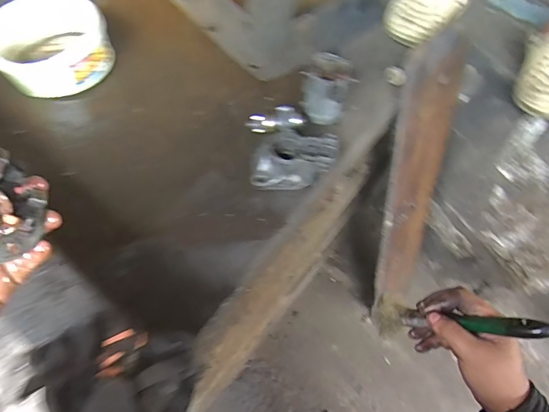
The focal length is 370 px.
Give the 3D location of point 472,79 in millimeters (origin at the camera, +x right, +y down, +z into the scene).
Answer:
(494, -316, 929)

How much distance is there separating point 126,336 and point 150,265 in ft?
0.66

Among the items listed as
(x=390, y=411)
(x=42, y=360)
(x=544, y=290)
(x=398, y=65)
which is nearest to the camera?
(x=42, y=360)

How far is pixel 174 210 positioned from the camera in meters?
0.62

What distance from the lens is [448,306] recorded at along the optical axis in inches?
14.93

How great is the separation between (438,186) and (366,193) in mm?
338

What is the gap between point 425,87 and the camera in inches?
31.61

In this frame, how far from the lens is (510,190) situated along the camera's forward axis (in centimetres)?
95.1

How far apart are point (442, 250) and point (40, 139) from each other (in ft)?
3.99

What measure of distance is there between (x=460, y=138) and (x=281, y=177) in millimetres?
627

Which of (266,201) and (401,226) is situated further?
(401,226)

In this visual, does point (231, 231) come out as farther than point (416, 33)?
No

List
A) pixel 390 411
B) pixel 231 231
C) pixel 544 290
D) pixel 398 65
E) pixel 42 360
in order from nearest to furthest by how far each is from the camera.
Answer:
pixel 42 360, pixel 231 231, pixel 398 65, pixel 544 290, pixel 390 411

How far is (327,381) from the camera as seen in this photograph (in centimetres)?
123.0

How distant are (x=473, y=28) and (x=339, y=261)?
2.789 ft

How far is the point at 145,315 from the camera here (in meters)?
0.52

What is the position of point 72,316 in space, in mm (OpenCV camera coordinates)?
(-218, 119, 403)

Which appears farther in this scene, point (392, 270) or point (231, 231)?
point (392, 270)

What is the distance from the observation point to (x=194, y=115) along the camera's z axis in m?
0.73

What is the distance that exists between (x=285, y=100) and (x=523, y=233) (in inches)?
28.39

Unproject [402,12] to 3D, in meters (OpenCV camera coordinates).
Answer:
(0.289, -0.436, 0.841)

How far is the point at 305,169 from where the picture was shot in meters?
0.62

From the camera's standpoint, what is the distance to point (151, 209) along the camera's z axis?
0.62m
